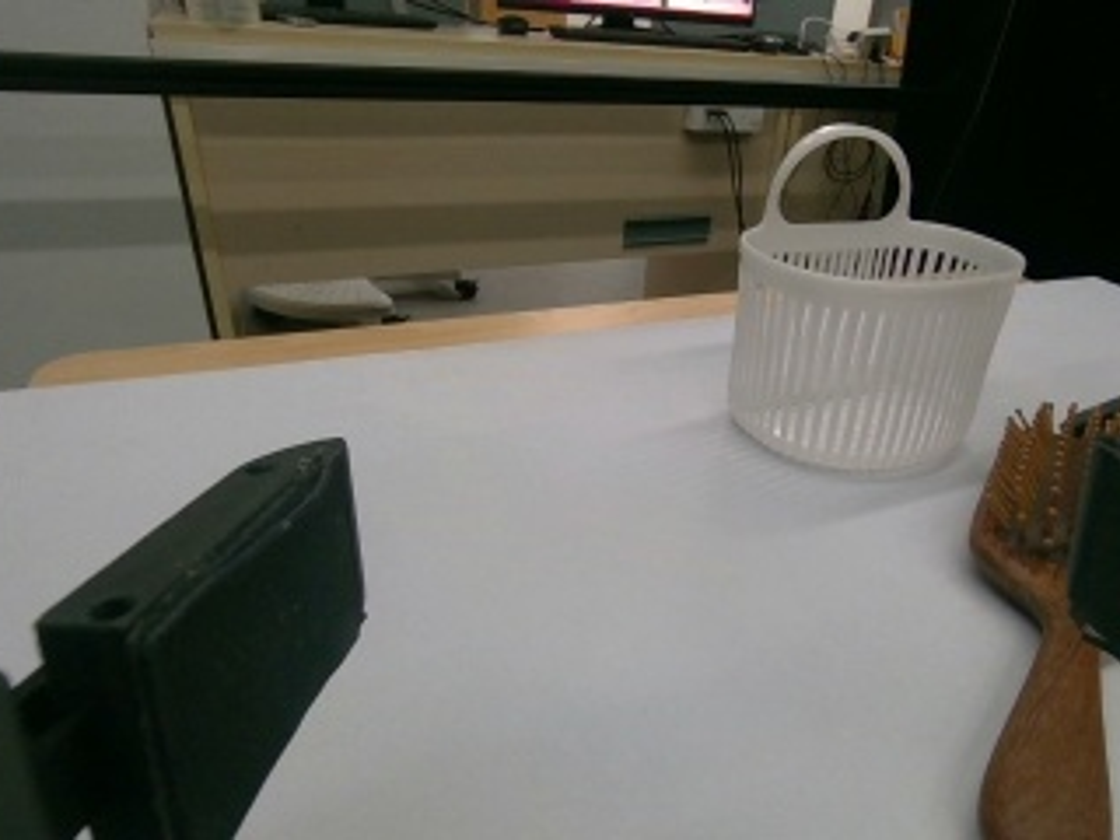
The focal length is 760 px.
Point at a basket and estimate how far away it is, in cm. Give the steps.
Location: (873, 341)
Endpoints: (739, 262), (991, 348)
Size in the image = √((991 − 739)² + (348 − 262)²) = 266 px
Real size ≈ 11.9 cm
Distance from the camera = focal length × real size / size in the image = 760 × 11.9 / 266 = 34.0 cm
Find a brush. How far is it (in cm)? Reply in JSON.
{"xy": [1034, 579], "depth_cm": 27.5}
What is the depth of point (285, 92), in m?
0.962
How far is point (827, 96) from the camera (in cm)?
136.5
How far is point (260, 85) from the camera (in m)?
0.942
